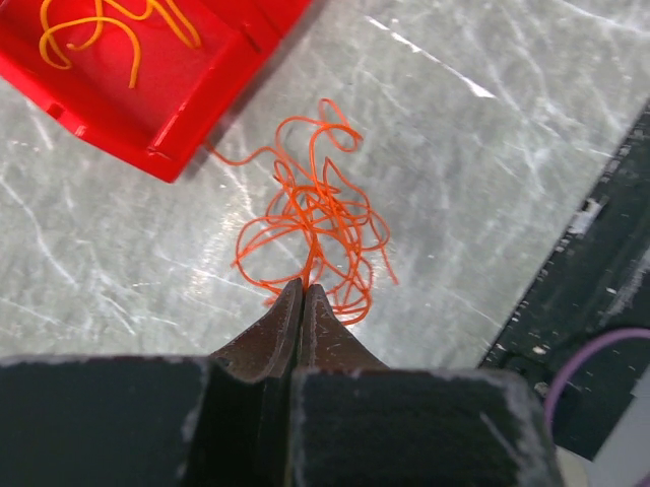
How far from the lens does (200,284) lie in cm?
30.4

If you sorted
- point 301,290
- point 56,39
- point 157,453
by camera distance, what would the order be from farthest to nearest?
point 56,39, point 301,290, point 157,453

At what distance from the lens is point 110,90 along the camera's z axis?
279mm

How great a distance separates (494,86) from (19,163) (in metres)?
0.353

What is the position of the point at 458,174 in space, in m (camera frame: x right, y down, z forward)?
(0.101, -0.054, 0.298)

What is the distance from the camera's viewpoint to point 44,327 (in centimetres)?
30.5

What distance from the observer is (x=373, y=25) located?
0.282 meters

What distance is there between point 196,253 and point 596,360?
12.93 inches

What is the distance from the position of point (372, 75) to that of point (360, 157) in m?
0.059

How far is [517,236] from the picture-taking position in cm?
30.7

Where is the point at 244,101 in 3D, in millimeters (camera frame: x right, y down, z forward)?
(-57, -104, 286)

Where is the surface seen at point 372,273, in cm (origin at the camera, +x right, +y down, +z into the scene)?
(3.7, 2.1, 30.7)

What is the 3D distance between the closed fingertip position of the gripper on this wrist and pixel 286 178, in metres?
0.162

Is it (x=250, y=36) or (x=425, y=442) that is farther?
(x=250, y=36)

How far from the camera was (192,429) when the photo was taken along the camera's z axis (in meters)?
0.033

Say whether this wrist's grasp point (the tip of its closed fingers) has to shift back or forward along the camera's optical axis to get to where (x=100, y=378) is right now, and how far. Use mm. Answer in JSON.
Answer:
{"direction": "back", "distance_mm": 116}

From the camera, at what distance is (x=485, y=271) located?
0.310 m

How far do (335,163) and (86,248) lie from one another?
0.198 meters

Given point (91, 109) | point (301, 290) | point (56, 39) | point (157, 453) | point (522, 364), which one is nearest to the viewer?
point (157, 453)

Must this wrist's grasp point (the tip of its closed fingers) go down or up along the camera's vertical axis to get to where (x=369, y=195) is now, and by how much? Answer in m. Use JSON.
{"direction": "up", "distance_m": 0.056}

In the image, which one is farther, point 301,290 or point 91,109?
point 91,109

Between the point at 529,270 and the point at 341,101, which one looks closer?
the point at 341,101

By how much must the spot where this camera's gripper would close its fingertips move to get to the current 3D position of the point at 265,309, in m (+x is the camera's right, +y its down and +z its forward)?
(-0.039, 0.032, 0.159)

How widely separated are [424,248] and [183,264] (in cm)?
18.4

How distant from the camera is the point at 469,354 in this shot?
0.319 meters

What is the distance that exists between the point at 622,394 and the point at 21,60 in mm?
480

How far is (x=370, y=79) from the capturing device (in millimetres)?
287
